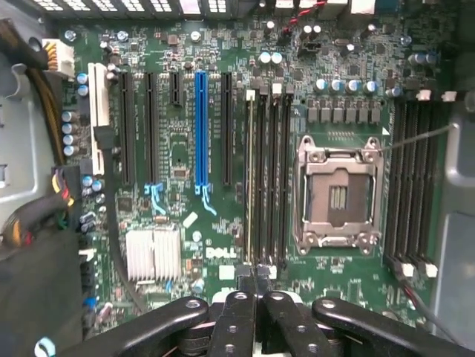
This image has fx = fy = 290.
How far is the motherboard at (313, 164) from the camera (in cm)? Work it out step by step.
Actual size ≈ 30.7 cm
Edge pixels: (81, 170), (442, 162)
Size in the image = √((442 − 81)² + (170 − 162)²) = 361 px
Depth = focal length × actual size / size in the image = 290 × 30.7 / 361 = 24.7 cm
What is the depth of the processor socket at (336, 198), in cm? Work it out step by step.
Actual size ≈ 8.5 cm
Edge pixels: (335, 246), (338, 148)
Size in the image = √((338 − 335)² + (246 − 148)²) = 98 px
Depth = focal length × actual size / size in the image = 290 × 8.5 / 98 = 25.2 cm
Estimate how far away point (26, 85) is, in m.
0.20
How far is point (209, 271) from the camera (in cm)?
25.9
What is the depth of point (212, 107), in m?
0.24
